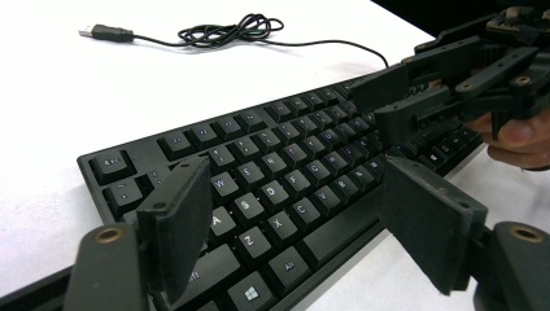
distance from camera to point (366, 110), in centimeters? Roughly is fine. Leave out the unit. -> 21
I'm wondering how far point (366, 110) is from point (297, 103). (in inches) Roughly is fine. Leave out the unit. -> 2
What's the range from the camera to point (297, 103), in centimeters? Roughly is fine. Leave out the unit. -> 23
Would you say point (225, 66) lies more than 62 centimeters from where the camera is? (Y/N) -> N
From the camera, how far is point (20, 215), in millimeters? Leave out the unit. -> 144
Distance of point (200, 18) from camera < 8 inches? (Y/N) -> N
